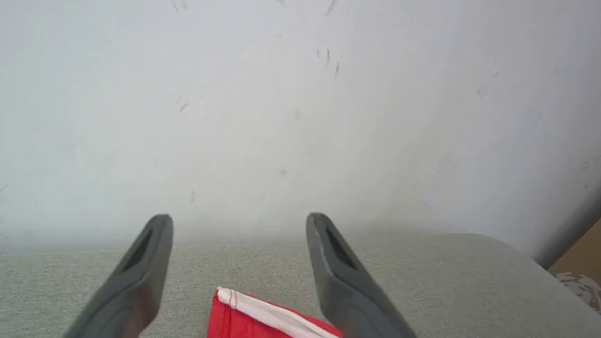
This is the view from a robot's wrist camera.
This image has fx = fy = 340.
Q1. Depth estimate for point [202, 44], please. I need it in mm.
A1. About 345 mm

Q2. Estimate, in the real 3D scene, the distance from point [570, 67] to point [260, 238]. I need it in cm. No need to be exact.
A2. About 57 cm

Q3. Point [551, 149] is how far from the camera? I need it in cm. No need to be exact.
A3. About 70 cm

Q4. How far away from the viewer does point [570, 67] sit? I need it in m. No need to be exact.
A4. About 0.59 m

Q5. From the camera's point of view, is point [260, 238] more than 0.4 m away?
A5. Yep

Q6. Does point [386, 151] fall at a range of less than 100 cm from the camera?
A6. Yep

